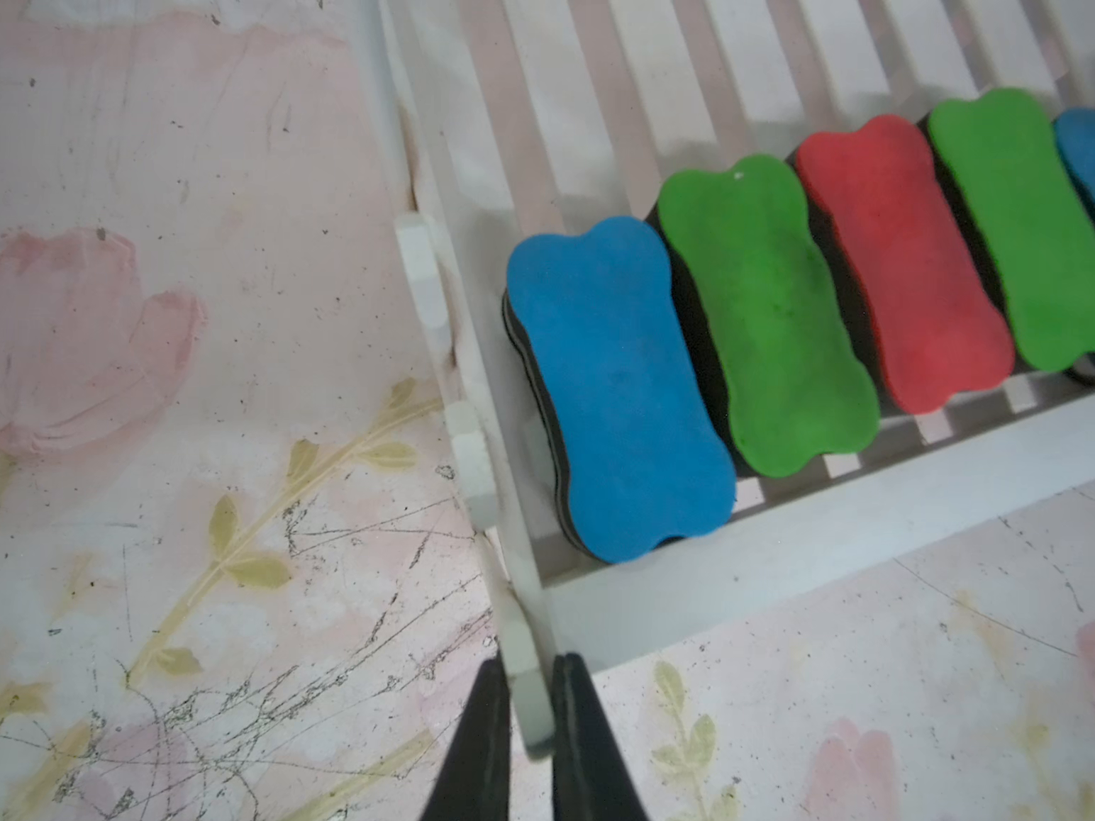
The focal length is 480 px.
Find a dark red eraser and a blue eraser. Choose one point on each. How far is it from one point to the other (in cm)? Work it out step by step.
Dark red eraser: at (868, 175), depth: about 11.8 cm
Blue eraser: at (641, 456), depth: about 10.1 cm
Gap in the image plane: about 8.7 cm
Depth gap = 11.8 - 10.1 = 1.7 cm
Distance = sqrt(gap in the image plane^2 + depth gap^2) = sqrt(8.7^2 + 1.7^2) = 8.9 cm
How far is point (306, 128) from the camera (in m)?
0.262
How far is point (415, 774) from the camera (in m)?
0.225
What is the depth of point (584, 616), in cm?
10.3
